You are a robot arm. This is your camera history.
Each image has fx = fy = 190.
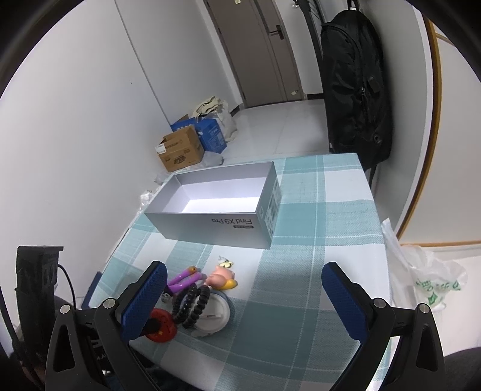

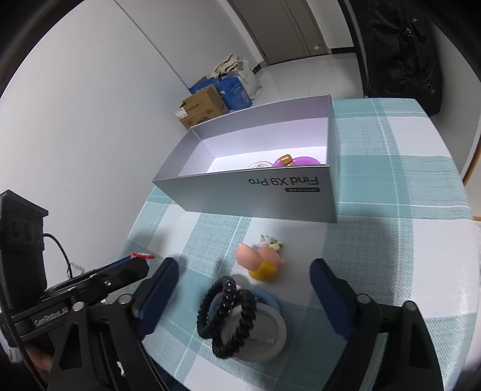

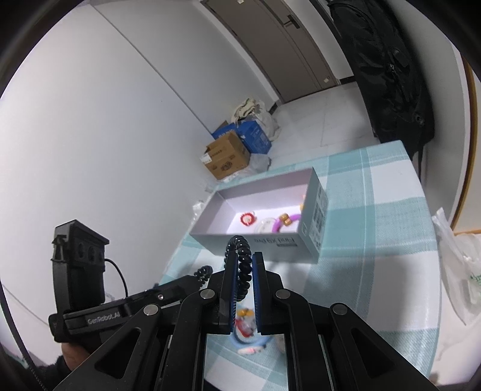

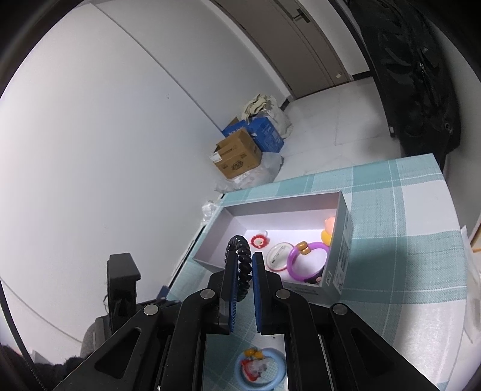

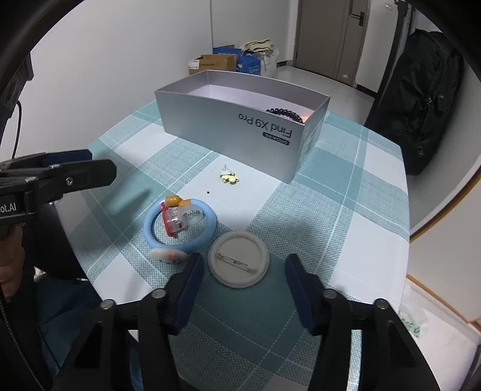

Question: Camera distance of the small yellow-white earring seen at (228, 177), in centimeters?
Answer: 16.2 cm

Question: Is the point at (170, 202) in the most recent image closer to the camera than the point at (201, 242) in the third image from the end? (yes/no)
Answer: yes

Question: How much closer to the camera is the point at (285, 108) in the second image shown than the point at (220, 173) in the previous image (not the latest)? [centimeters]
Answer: 115.3 cm

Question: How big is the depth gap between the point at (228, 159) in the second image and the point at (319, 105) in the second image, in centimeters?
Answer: 10.5 cm

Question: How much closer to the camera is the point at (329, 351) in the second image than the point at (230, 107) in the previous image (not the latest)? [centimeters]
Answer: 134.2 cm

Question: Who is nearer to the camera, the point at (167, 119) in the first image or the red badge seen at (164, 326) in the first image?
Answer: the red badge seen at (164, 326) in the first image

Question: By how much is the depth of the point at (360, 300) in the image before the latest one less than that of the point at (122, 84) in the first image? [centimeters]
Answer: 66.6 cm

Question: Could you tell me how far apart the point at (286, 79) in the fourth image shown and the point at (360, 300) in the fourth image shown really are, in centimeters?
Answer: 257.8 cm

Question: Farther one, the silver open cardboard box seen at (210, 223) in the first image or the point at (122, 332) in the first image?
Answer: the silver open cardboard box seen at (210, 223) in the first image

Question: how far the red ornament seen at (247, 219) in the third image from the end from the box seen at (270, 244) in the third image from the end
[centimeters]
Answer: 11.4 cm

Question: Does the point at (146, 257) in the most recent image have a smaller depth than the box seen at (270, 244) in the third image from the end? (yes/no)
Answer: yes

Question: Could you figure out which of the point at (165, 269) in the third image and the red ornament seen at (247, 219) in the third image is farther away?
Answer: the point at (165, 269) in the third image

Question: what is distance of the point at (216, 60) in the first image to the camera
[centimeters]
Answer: 177.9 cm

